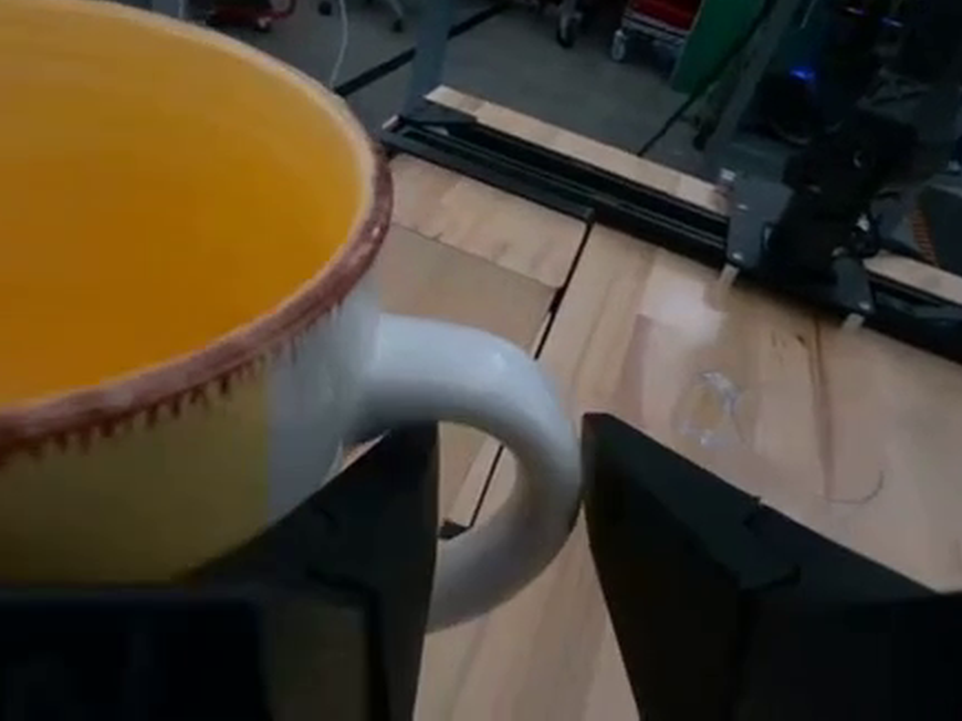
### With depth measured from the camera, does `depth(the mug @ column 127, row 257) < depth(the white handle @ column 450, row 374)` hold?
no

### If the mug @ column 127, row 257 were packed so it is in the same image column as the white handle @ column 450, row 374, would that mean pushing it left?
no

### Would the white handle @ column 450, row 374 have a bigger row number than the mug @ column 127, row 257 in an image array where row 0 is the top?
yes

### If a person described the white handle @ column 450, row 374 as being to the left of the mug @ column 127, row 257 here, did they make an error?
yes

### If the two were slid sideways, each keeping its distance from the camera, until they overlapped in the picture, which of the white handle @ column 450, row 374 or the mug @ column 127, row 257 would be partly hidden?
the mug

